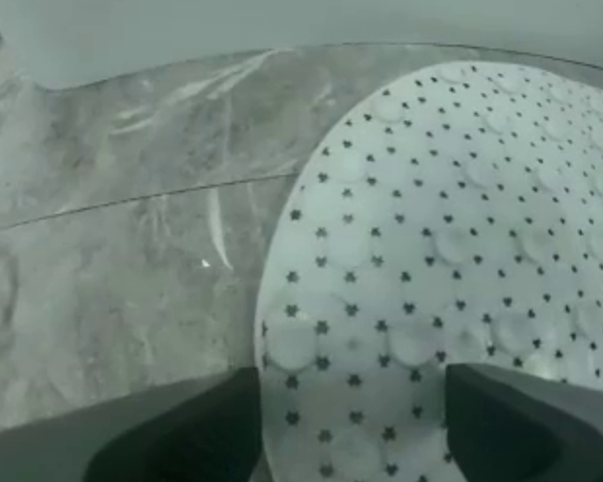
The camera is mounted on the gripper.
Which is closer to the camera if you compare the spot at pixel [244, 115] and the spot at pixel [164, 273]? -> spot at pixel [164, 273]
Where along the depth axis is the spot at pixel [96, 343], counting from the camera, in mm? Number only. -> 121
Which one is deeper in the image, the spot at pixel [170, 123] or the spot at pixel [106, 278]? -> spot at pixel [170, 123]
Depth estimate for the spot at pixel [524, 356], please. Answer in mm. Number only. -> 75
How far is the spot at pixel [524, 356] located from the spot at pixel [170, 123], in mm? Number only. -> 195
